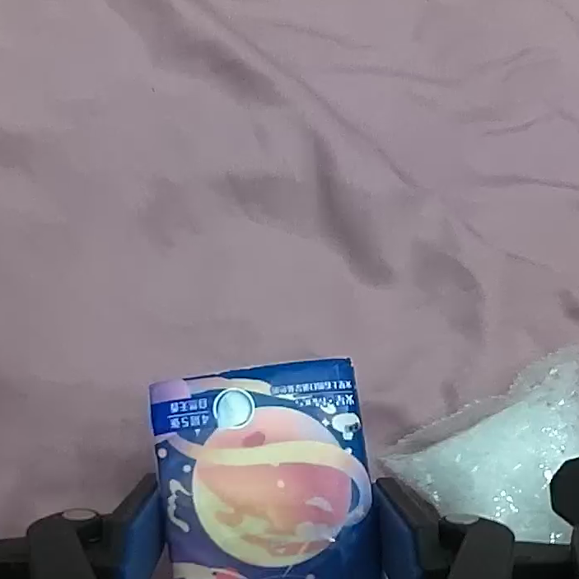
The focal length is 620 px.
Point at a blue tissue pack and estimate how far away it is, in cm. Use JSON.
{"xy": [272, 528], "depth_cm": 12.7}
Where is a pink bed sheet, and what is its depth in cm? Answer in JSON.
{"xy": [318, 81], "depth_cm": 23.5}
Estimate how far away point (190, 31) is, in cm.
23.0
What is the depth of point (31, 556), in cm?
8.5
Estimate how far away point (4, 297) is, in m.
0.195
